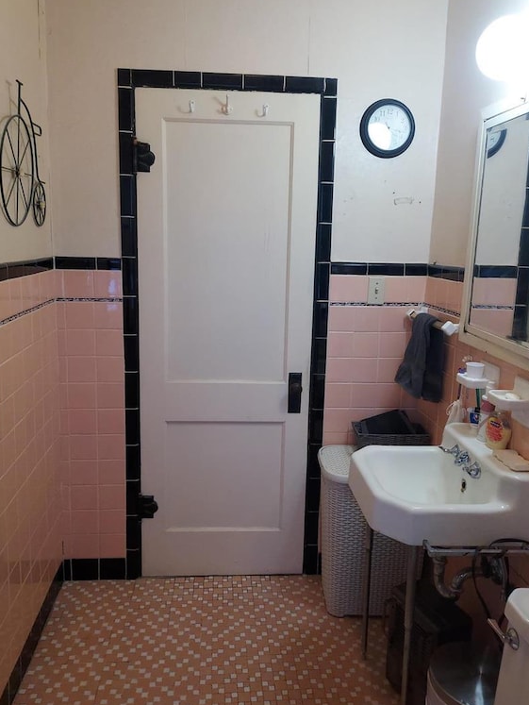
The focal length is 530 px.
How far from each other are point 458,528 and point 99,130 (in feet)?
6.08

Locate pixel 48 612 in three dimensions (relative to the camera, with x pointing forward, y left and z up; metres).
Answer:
(2.12, 0.85, -1.03)

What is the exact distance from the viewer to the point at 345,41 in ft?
6.59

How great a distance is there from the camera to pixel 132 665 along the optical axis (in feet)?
6.16

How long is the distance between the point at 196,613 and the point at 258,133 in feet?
6.32

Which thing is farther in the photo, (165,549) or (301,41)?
(165,549)

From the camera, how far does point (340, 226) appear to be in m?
2.14

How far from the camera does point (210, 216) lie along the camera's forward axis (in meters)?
2.10

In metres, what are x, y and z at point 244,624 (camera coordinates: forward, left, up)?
(2.09, 0.08, -1.06)

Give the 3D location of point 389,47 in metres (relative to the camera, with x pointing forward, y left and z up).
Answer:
(2.02, -0.49, 1.20)

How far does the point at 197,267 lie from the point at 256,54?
2.79 feet

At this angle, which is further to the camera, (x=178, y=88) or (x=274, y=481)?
(x=274, y=481)

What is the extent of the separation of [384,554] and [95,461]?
48.8 inches

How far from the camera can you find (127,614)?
2.13 metres

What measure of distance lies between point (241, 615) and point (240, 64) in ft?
7.10

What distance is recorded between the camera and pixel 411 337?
213cm

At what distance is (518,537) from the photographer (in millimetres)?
1452

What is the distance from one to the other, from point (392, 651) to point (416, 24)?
2.29 metres

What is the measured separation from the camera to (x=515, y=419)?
1.56 m

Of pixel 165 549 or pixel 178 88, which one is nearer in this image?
pixel 178 88

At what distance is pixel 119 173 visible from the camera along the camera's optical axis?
2.04 m
